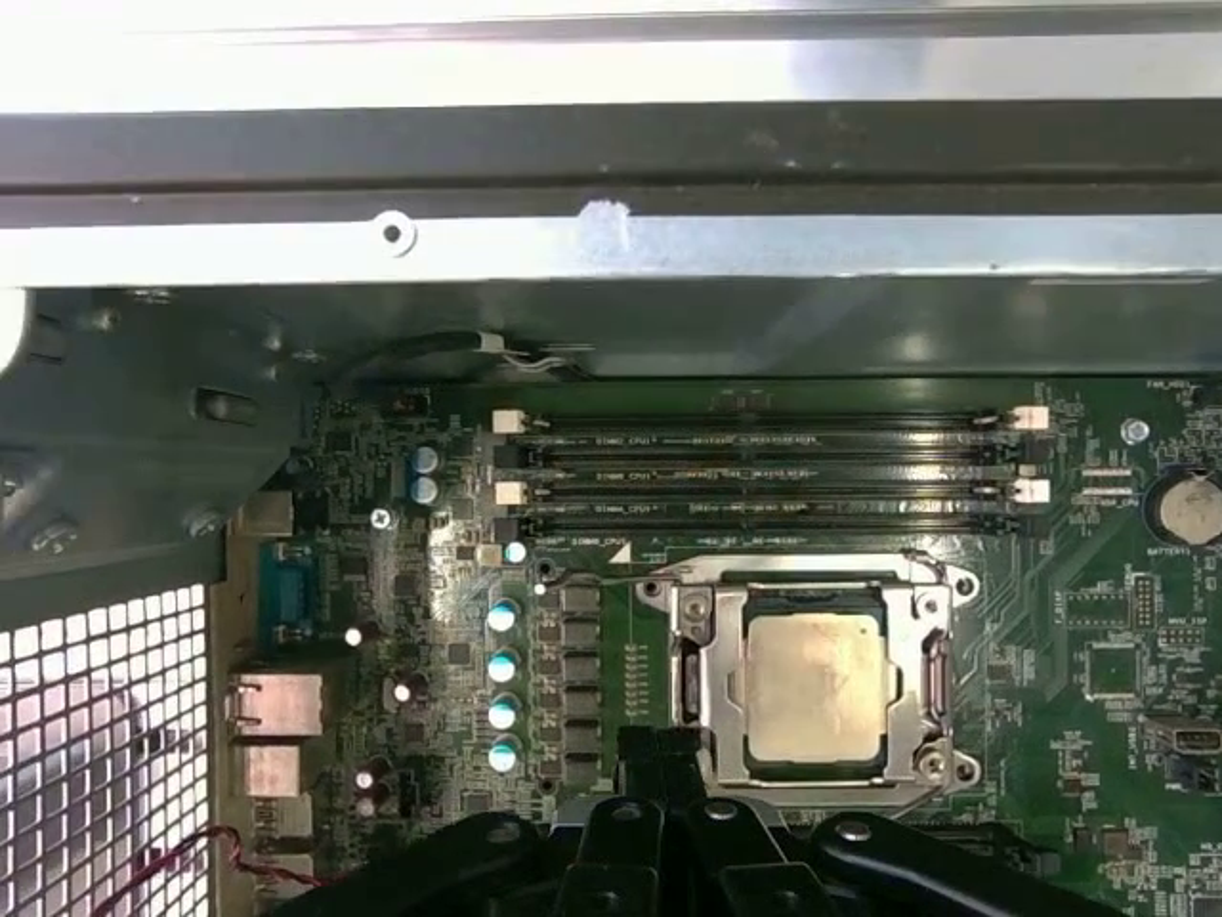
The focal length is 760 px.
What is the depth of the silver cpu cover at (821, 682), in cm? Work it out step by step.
Actual size ≈ 8.2 cm
Endpoints: (673, 682), (951, 682)
Size in pixels = 951 − 673 = 278 px
Depth = focal length × actual size / size in pixels = 760 × 8.2 / 278 = 22.4 cm
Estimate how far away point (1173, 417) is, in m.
0.227
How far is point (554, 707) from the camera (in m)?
0.229
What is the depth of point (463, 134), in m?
0.081
